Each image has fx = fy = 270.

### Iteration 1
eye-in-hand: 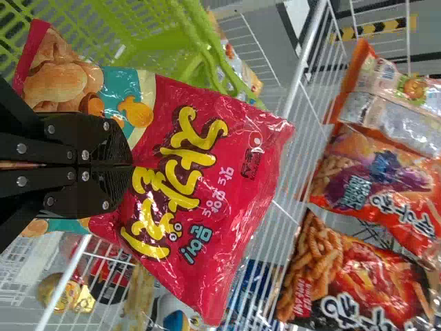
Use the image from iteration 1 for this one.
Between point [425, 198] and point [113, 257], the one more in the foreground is point [425, 198].

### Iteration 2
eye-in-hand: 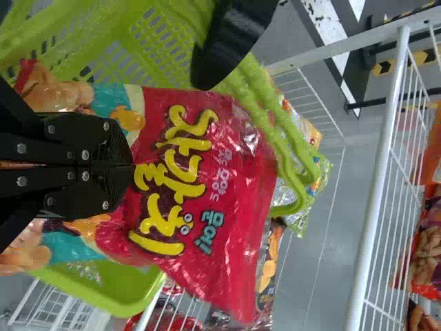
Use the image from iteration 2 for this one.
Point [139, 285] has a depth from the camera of 0.31m.
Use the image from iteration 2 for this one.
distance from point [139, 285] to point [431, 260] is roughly 0.36m

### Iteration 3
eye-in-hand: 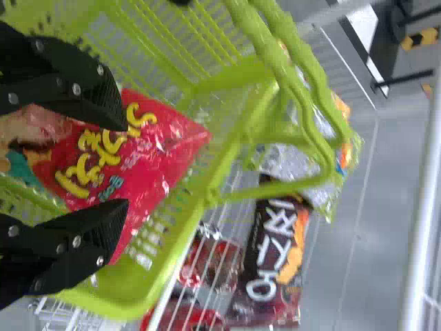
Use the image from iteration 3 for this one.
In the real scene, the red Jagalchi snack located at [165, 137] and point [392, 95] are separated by 2.84m, point to point.
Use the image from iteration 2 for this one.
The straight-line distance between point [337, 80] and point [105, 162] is 2.54m.
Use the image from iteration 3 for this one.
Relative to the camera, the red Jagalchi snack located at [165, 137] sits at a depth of 0.30m.
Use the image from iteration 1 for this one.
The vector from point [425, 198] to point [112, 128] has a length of 0.44m.
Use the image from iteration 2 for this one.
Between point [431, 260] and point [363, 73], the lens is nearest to point [431, 260].
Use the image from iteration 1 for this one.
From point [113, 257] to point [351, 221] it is 0.43m.
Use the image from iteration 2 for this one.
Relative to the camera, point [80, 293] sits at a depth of 0.27m.
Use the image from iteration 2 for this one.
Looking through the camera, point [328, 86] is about 2.25m away.
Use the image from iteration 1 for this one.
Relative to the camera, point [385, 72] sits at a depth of 0.45m.
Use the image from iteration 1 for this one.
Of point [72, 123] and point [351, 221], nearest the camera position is point [72, 123].
